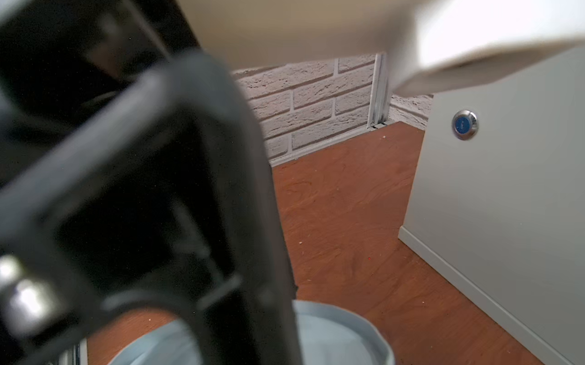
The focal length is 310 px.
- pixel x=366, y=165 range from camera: 61 cm.
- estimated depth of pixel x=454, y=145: 34 cm.
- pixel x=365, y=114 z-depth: 83 cm.
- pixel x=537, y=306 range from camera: 31 cm.
